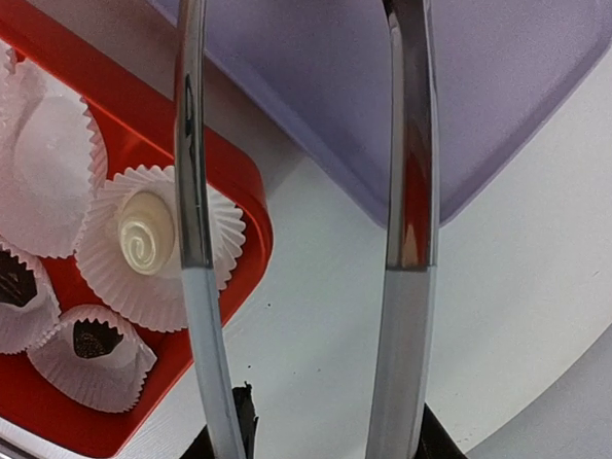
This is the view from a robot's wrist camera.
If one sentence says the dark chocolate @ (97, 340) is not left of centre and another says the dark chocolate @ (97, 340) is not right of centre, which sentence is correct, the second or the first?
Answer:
The second
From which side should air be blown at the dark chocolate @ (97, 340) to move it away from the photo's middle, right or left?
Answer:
Right
